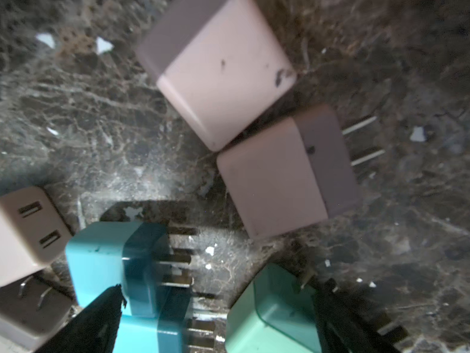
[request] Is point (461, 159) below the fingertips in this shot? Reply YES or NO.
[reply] NO
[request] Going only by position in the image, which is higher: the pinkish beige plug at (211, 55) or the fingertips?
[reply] the pinkish beige plug at (211, 55)
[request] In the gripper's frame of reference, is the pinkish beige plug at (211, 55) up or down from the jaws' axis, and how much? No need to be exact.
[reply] up: 9 centimetres
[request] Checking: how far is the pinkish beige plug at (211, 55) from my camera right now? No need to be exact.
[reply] about 7 centimetres
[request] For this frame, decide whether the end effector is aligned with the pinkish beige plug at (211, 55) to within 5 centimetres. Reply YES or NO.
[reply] NO
